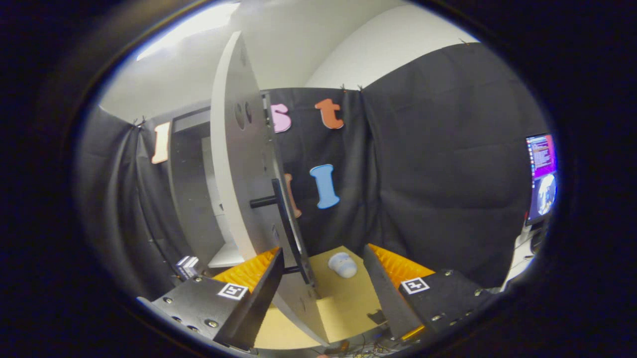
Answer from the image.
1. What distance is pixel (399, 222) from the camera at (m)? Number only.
0.989
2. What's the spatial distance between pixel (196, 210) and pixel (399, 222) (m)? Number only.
1.134
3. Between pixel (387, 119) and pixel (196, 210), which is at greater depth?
pixel (387, 119)
